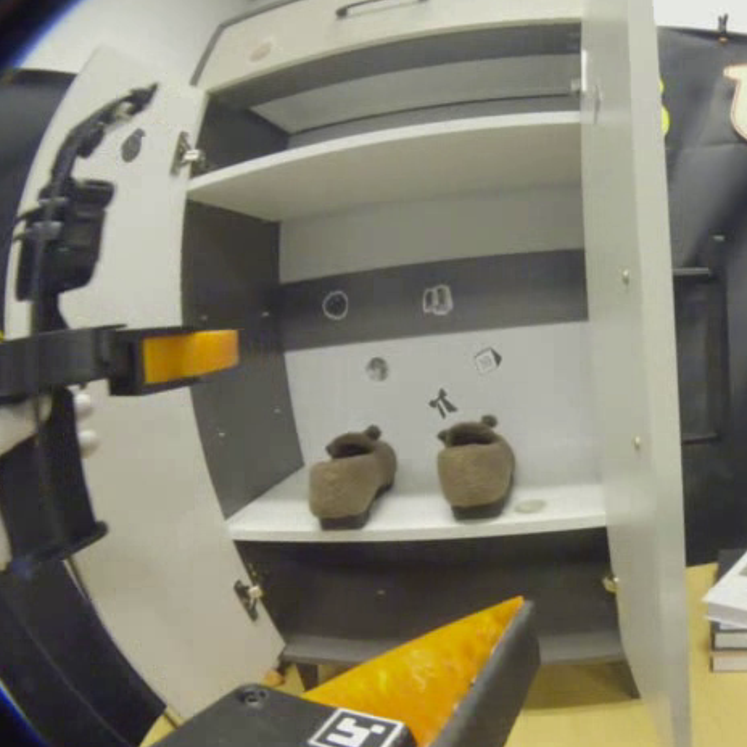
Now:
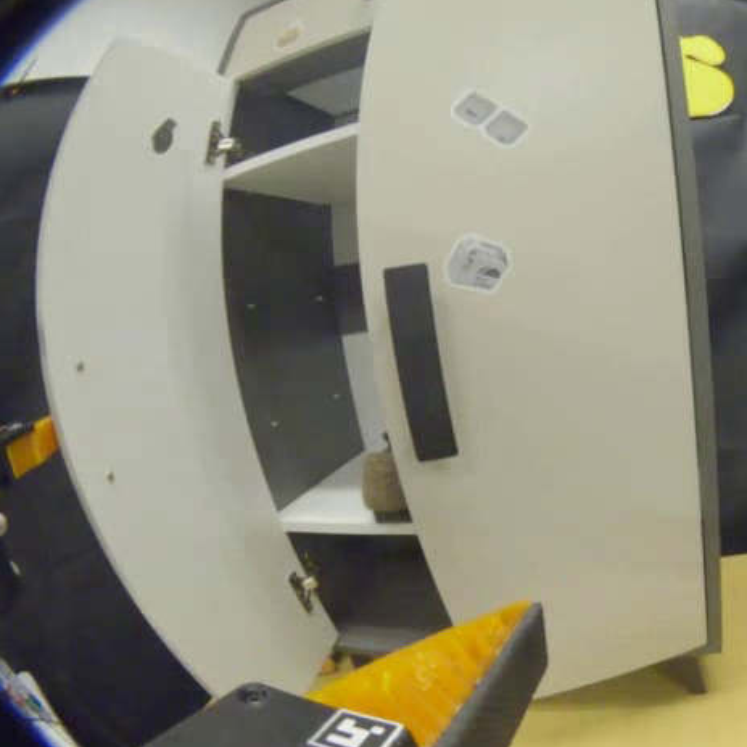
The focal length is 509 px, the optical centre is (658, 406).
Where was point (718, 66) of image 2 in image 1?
[661, 97]
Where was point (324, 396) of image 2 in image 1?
[267, 410]
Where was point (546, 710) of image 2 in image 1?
hidden
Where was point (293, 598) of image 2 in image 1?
[239, 606]
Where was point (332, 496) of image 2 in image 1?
[276, 507]
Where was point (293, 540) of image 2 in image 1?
[240, 548]
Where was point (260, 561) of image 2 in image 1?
[207, 568]
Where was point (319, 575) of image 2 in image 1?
[264, 584]
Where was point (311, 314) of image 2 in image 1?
[257, 329]
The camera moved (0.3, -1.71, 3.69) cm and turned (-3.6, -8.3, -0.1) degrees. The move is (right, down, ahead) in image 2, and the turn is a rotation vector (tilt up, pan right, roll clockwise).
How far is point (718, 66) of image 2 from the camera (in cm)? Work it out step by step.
Match in image 1: (661, 97)
Lens distortion: too large to triangulate
Estimated depth ~ 82.5 cm
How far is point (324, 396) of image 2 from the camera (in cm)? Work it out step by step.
Match in image 1: (267, 410)
Lens distortion: too large to triangulate
Estimated depth ~ 61.9 cm
